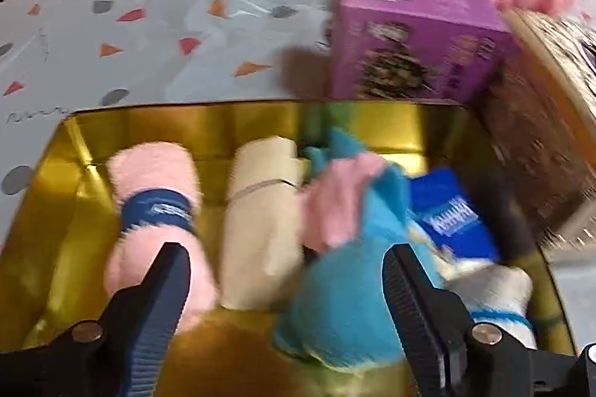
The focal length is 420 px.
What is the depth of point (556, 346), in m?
0.150
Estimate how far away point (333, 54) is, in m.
0.303
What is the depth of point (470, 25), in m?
0.249
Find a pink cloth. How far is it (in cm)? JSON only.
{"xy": [335, 204], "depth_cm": 21.2}
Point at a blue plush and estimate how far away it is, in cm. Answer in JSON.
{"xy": [349, 298], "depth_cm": 16.2}
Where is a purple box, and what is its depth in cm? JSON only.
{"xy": [409, 49], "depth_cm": 26.6}
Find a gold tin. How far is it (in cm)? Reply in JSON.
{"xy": [46, 157], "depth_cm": 22.7}
